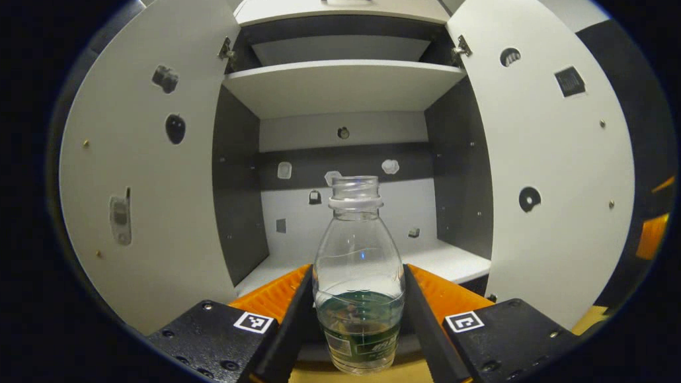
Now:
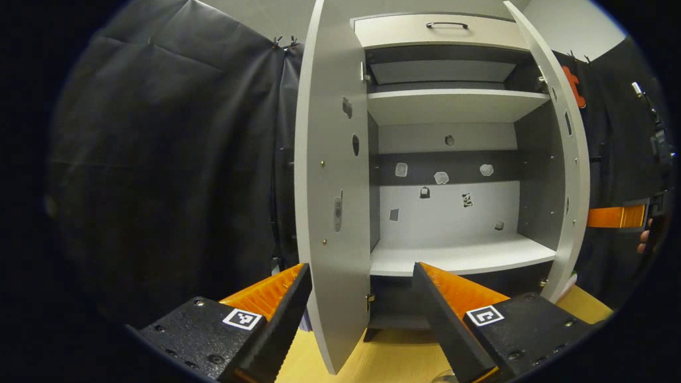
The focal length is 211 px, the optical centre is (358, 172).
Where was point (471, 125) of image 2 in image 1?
[371, 115]
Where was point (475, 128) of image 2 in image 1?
[376, 118]
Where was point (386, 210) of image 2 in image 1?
[271, 220]
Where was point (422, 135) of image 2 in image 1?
[310, 128]
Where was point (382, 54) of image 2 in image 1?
[262, 31]
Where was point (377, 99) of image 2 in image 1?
[243, 78]
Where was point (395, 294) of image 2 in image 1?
hidden
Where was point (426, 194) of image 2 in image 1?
[317, 199]
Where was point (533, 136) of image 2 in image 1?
[448, 122]
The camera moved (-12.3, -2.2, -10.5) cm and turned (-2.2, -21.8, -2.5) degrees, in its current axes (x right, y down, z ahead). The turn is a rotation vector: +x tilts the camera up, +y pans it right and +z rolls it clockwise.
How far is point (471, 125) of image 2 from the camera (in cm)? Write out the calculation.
Same point in image 1: (371, 115)
Lens distortion: too large to triangulate
Estimated depth ≈ 63.2 cm
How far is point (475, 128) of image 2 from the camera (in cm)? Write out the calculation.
Same point in image 1: (376, 118)
Lens distortion: too large to triangulate
Estimated depth ≈ 62.8 cm
